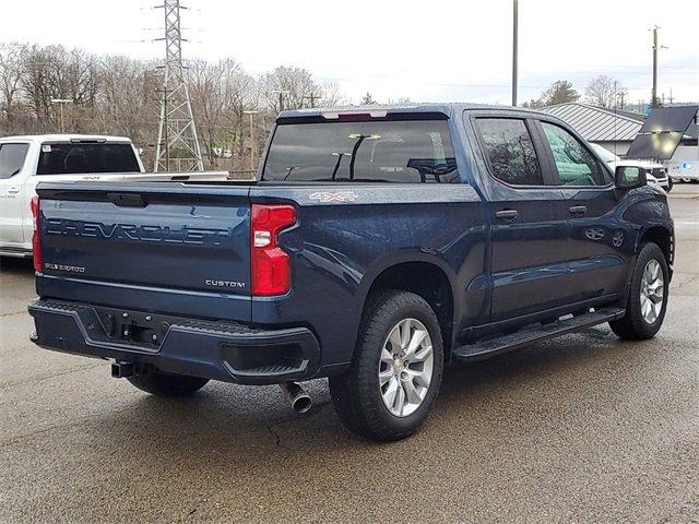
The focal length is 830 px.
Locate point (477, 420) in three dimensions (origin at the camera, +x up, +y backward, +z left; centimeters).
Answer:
(-99, -517, -80)

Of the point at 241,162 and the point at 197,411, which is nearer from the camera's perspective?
the point at 197,411

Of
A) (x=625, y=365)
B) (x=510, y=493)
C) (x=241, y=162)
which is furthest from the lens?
(x=241, y=162)

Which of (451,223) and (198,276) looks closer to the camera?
(198,276)

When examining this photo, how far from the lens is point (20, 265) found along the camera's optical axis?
1320 centimetres

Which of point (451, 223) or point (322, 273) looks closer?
point (322, 273)

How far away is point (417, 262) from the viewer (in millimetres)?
4891

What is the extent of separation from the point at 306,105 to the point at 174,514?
196ft

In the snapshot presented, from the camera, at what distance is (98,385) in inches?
240

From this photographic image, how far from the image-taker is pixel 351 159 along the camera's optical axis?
5641 millimetres

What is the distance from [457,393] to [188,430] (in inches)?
74.5

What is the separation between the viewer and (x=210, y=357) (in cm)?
407

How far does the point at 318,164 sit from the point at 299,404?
205cm

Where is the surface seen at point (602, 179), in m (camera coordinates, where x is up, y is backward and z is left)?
(0.66, -6.70, -2.03)

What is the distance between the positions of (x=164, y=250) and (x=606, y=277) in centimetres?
381

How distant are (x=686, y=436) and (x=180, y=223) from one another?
3.13 meters

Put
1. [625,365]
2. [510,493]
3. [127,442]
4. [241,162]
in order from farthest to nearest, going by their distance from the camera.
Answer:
1. [241,162]
2. [625,365]
3. [127,442]
4. [510,493]

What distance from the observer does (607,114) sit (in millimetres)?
61750

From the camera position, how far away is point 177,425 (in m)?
5.14

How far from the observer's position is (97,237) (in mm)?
4609

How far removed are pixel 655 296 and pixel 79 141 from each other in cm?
835

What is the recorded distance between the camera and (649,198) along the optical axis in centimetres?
722

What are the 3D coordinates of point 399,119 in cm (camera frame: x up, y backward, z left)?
(95, -557, -33)
